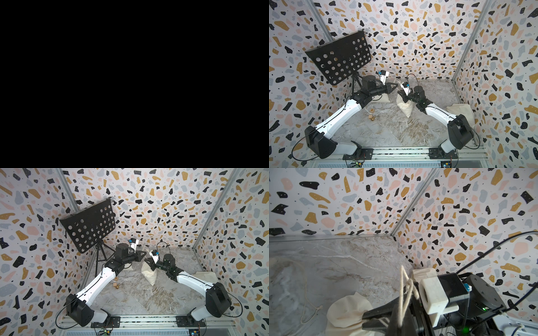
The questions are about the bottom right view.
how far away is pixel x=351, y=275 from the camera in this shot
Answer:
Estimated at 42.9 centimetres.
What's the distance from my viewpoint to pixel x=487, y=233?
Answer:
It's roughly 52.2 centimetres from the lens.
Say whether pixel x=396, y=236 is located less than 180 centimetres from the camera that shot this. Return a boolean.
Answer:
true
How far does pixel x=292, y=239 lie from the point of view of this shot?
Answer:
Roughly 37.8 centimetres from the viewpoint.
Depth-wise, pixel x=344, y=175 or pixel x=413, y=257: which comes first?
Answer:
Pixel x=344, y=175, it seems.
Work out how far pixel x=405, y=237 is from the camera's viewpoint.
Answer:
It's about 80.6 centimetres away.
Estimate, in the real 3D scene, the distance from pixel x=344, y=175 to pixel x=396, y=236.
Answer:
It's about 55.0 centimetres.
